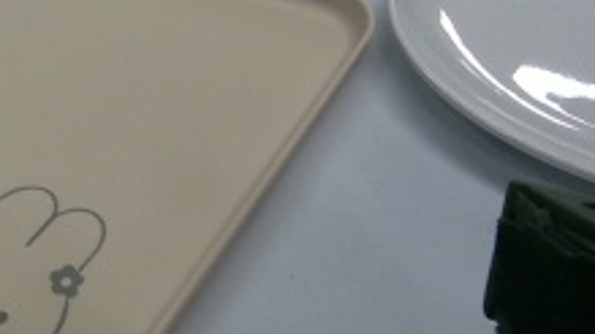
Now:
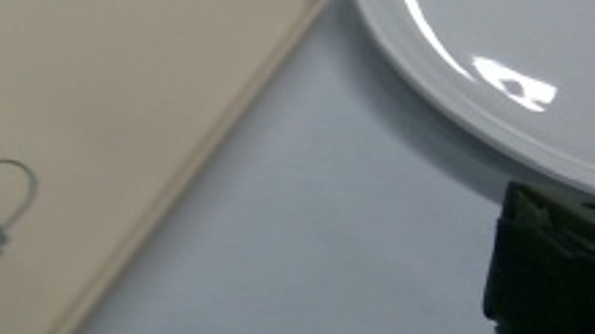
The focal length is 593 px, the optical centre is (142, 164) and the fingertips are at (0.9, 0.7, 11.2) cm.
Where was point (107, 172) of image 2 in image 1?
[169, 213]
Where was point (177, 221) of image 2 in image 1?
[238, 254]
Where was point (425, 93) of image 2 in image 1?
[472, 117]
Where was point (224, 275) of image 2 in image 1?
[285, 302]
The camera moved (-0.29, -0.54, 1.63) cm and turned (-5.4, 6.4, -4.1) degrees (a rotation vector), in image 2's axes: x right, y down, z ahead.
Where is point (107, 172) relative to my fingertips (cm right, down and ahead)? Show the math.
Same point in image 1: (169, 213)
Lens distortion: small
Corrected for the turn = (169, 213) rotated by (5.4, -6.4, 4.1) degrees = (101, 156)
Shift in y = 156 - 172 = -16 px
Pixels from centre = 156 - 164 = -8 px
Depth = (focal length × move down - pixels from centre × move ahead) / shift = (593 × (-0.54) - (-8) × 1.63) / (-16) = (-320.22 - (-13.04)) / (-16) = -307.18 / (-16) = 19.2 cm
Right of the camera = (x - centre x) × depth / focal length = (107 - 142) × 19.2 / 593 = -1.1 cm
Down from the camera = (y - centre y) × depth / focal length = (172 - 164) × 19.2 / 593 = 0.3 cm
Offset = (right, down, depth) - fingertips = (-1.1, 0.3, 19.2) - (0.9, 0.7, 11.2) = (-2.0, -0.4, 8.0) cm
Between the fingers? no
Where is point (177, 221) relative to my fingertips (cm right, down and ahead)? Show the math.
Same point in image 1: (238, 254)
Lens distortion: small
Corrected for the turn = (238, 254) rotated by (5.4, -6.4, 4.1) degrees = (166, 201)
Shift in y = 201 - 221 = -20 px
Pixels from centre = 201 - 164 = 37 px
Depth = (focal length × move down - pixels from centre × move ahead) / shift = (593 × (-0.54) - 37 × 1.63) / (-20) = (-320.22 - 60.31) / (-20) = -380.53 / (-20) = 19.0 cm
Right of the camera = (x - centre x) × depth / focal length = (177 - 142) × 19.0 / 593 = 1.1 cm
Down from the camera = (y - centre y) × depth / focal length = (221 - 164) × 19.0 / 593 = 1.8 cm
Offset = (right, down, depth) - fingertips = (1.1, 1.8, 19.0) - (0.9, 0.7, 11.2) = (0.2, 1.1, 7.8) cm
Between the fingers? no
